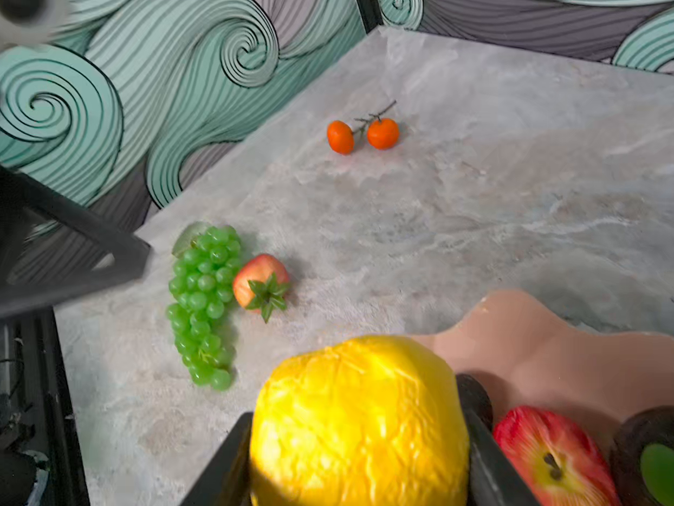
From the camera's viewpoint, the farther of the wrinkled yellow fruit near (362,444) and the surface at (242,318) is the surface at (242,318).
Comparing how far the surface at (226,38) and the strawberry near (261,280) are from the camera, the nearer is the strawberry near (261,280).
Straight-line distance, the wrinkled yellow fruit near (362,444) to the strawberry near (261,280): 31.3 centimetres.
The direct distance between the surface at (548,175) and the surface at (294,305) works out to 29.6 centimetres.
